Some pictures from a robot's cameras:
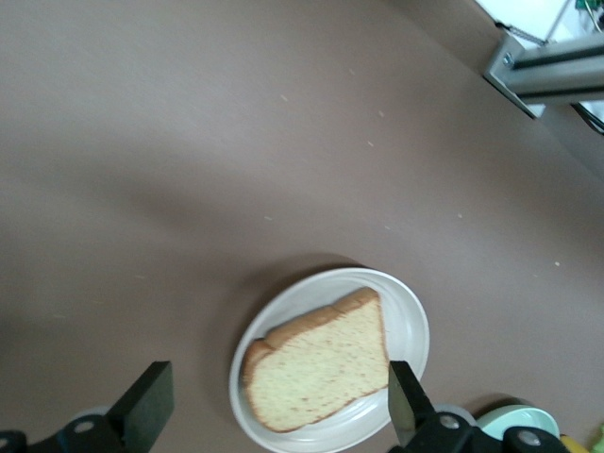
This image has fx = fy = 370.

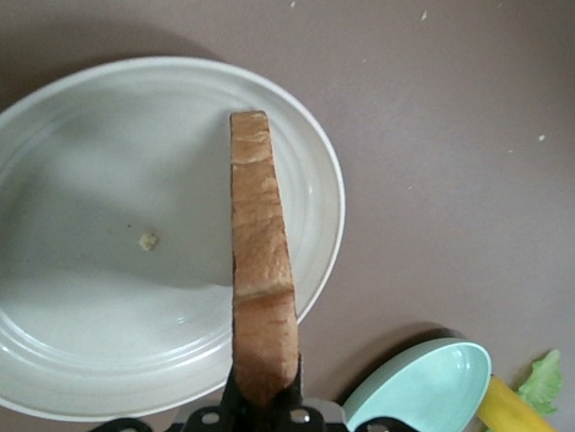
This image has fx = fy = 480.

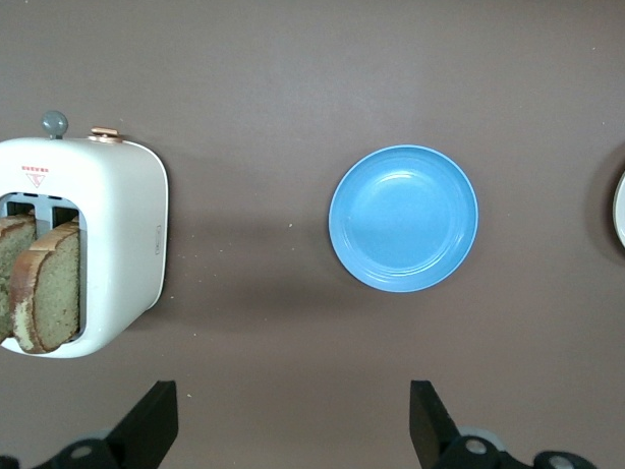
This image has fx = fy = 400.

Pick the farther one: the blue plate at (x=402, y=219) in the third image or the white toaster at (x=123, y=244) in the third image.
the blue plate
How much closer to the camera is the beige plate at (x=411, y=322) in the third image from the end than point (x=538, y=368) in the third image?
218 millimetres
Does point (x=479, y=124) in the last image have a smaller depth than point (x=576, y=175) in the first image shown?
no
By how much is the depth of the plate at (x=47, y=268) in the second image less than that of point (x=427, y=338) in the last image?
358 millimetres
